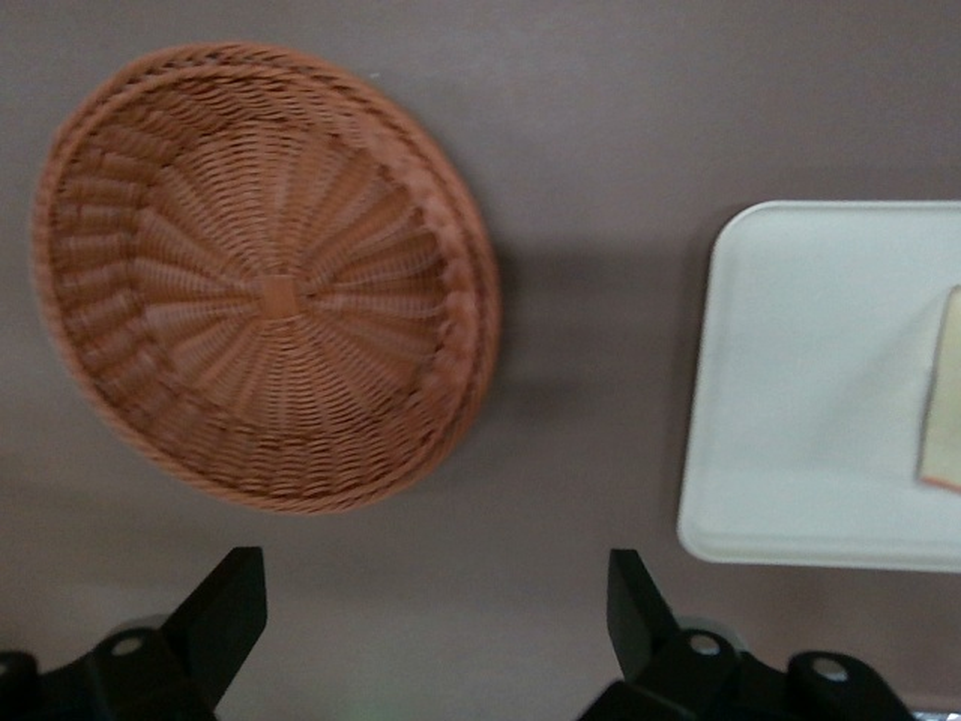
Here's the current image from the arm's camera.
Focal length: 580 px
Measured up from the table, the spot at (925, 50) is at 0.0 cm.
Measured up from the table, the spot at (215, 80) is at 5.0 cm.
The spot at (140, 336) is 1.8 cm above the table.
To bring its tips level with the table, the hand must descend 25.4 cm.
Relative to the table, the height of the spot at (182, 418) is 2.7 cm.
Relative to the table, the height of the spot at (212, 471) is 4.5 cm.
